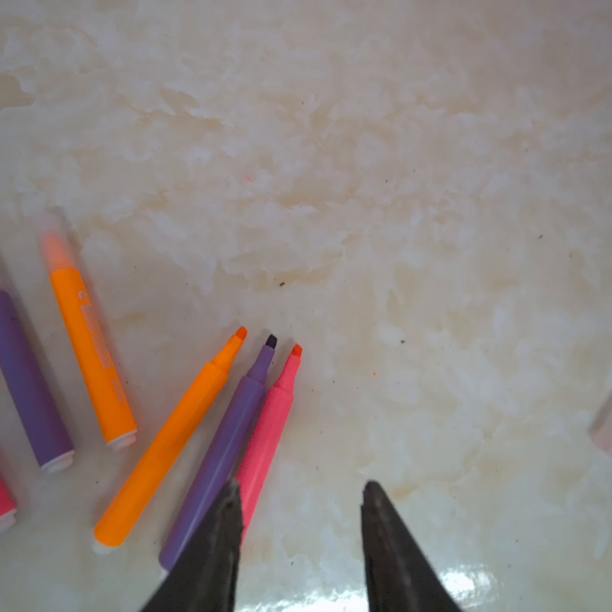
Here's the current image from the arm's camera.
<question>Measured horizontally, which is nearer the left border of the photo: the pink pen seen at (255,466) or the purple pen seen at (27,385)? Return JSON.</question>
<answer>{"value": "the purple pen"}</answer>
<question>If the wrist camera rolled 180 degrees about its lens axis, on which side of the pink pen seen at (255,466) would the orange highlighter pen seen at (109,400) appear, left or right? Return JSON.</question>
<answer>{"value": "right"}</answer>
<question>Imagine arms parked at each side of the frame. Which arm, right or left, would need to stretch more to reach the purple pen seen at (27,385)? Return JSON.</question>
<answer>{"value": "right"}</answer>
